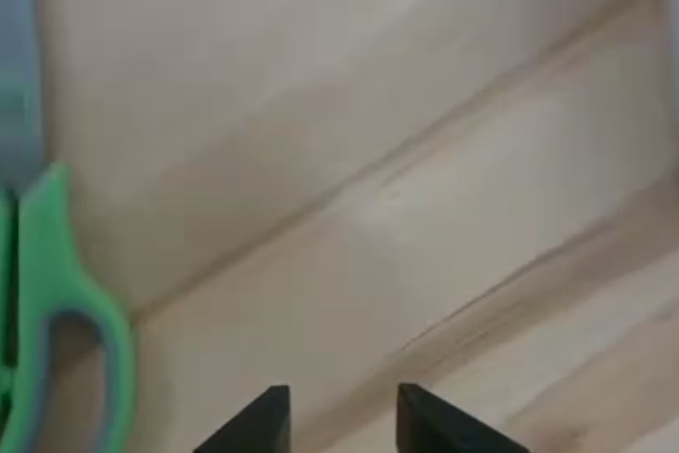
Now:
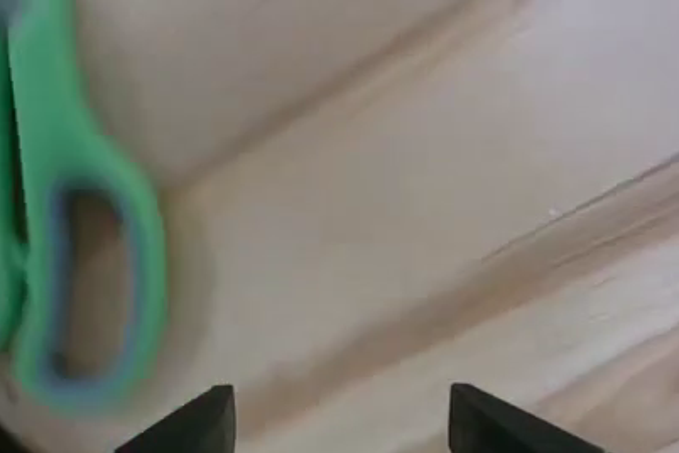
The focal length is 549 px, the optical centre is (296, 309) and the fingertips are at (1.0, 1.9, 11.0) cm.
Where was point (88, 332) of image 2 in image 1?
[59, 440]
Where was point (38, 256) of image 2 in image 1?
[25, 370]
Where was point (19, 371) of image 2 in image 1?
out of view
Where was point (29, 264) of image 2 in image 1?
[16, 379]
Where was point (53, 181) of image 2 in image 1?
[44, 310]
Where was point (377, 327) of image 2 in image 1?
[309, 417]
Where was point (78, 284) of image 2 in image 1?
[52, 399]
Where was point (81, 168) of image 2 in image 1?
[68, 297]
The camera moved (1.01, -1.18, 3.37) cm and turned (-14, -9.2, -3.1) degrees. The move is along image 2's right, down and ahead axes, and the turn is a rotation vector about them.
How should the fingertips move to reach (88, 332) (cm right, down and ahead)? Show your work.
In image 1: (59, 440)
Lens distortion: small
Corrected for the turn = (59, 440) rotated by (14, 9.2, 3.1) degrees = (160, 290)
Shift in x = 160 - 88 = 72 px
Pixels from centre = 160 - 296 = -136 px
Depth = (focal length * move right - pixels from centre * move ahead) / shift = (549 * 1.01 - (-136) * 3.37) / 72 = (554.49 - (-458.32)) / 72 = 1012.81 / 72 = 14.1 cm
Right of the camera = (x - centre x) * depth / focal length = (88 - 296) * 14.1 / 549 = -5.3 cm
Down from the camera = (y - centre y) * depth / focal length = (332 - 309) * 14.1 / 549 = 0.6 cm
From the fingertips = (right, down, depth) - fingertips = (-5.3, 0.6, 14.1) - (1.0, 1.9, 11.0) = (-6.3, -1.3, 3.1) cm
Would the fingertips close on that exact spot? no
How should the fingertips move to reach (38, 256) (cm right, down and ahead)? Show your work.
In image 1: (25, 370)
Lens distortion: small
Corrected for the turn = (25, 370) rotated by (14, 9.2, 3.1) degrees = (127, 224)
Shift in x = 127 - 38 = 89 px
Pixels from centre = 127 - 296 = -169 px
Depth = (focal length * move right - pixels from centre * move ahead) / shift = (549 * 1.01 - (-169) * 3.37) / 89 = (554.49 - (-569.53)) / 89 = 1124.02 / 89 = 12.6 cm
Right of the camera = (x - centre x) * depth / focal length = (38 - 296) * 12.6 / 549 = -5.9 cm
Down from the camera = (y - centre y) * depth / focal length = (256 - 309) * 12.6 / 549 = -1.2 cm
From the fingertips = (right, down, depth) - fingertips = (-5.9, -1.2, 12.6) - (1.0, 1.9, 11.0) = (-6.9, -3.1, 1.6) cm
Would the fingertips close on that exact spot? no
